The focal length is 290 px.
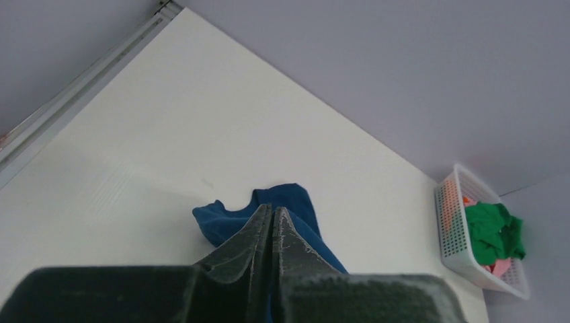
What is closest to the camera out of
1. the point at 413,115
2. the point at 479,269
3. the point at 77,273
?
the point at 77,273

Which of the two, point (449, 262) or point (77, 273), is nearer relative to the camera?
point (77, 273)

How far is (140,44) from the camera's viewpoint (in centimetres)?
60.1

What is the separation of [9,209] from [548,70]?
1021 millimetres

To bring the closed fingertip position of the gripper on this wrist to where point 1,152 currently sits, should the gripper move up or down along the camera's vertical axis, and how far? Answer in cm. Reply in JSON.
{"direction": "up", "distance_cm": 4.1}

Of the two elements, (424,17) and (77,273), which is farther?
(424,17)

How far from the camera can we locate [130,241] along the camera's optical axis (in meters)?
0.415

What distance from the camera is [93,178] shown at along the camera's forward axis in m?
0.425

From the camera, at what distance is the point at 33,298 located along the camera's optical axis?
0.031 m

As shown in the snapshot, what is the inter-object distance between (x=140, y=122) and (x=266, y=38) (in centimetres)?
39.6

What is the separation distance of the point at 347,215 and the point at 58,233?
0.537 meters

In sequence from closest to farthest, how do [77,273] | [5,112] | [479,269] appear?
[77,273] < [5,112] < [479,269]

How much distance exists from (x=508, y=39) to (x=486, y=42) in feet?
0.130

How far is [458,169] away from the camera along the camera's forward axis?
0.919 m

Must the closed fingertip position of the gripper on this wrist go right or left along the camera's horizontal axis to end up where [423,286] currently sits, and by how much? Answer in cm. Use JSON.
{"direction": "right", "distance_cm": 2.3}

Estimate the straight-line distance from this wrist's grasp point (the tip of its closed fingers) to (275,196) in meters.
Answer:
0.441

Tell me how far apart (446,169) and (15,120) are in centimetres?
108.0

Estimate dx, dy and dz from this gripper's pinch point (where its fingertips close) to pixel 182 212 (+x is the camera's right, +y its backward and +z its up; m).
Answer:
(-0.169, -0.327, -0.055)

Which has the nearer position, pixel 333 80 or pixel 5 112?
pixel 5 112

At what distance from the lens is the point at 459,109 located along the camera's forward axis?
0.776 metres

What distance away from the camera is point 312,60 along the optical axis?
761 millimetres

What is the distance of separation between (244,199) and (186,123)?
0.607 ft

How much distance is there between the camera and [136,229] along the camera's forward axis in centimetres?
42.5

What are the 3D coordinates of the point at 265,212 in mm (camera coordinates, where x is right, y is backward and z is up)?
(-11, -131, -22)

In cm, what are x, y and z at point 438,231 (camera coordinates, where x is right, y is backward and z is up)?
(44.8, -86.3, -20.1)

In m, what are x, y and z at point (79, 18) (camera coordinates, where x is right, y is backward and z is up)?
(-0.325, -0.442, 0.225)

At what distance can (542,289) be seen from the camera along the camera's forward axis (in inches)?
30.70
